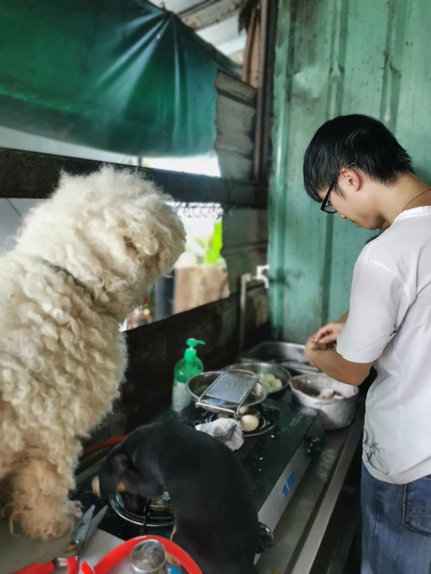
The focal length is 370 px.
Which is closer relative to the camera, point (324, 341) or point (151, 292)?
point (151, 292)

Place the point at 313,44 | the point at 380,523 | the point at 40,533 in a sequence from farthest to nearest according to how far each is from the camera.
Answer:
1. the point at 313,44
2. the point at 380,523
3. the point at 40,533

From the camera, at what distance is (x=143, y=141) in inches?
60.6

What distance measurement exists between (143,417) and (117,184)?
1040 millimetres

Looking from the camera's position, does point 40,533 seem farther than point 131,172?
No

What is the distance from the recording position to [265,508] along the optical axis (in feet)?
3.33

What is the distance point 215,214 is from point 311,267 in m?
0.68

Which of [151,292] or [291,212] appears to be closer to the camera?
[151,292]

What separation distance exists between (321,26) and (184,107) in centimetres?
95

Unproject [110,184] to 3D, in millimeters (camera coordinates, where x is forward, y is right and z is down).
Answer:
(954, -270, -265)

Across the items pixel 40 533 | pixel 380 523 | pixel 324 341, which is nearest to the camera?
pixel 40 533

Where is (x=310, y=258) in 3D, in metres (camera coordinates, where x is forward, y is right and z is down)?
(2.21, 0.57, -0.17)

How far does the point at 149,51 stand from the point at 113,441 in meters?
1.56

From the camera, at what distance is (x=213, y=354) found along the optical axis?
203 centimetres

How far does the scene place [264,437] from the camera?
1.30 metres

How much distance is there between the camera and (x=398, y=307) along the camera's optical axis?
2.84ft

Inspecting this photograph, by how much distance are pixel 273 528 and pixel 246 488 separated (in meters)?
0.33

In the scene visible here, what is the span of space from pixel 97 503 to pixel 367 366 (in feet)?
2.80

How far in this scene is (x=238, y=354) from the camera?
86.4 inches

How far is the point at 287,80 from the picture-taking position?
214 cm

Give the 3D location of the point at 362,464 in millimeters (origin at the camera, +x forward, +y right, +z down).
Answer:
(1148, 457, 552)

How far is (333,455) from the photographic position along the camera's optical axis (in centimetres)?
141

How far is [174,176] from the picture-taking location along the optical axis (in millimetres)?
1562
